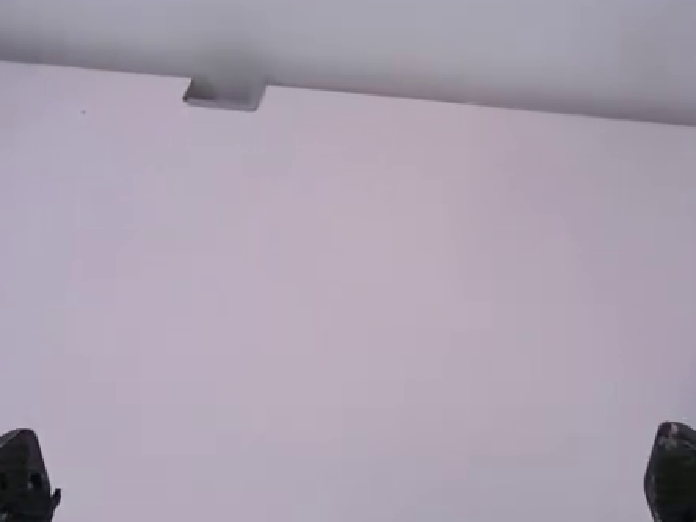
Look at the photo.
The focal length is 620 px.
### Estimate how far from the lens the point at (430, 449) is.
It's 34.1 cm away.

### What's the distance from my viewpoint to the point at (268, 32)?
Estimated at 49.0 cm.

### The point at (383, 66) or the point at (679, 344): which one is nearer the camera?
The point at (679, 344) is in front.

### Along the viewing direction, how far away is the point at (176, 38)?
Estimated at 51.4 cm.

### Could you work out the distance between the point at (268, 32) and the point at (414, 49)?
About 11.9 cm apart.

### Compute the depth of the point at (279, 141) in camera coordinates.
46.8 cm.

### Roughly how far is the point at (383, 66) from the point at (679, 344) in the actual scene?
About 29.7 cm, straight-line.

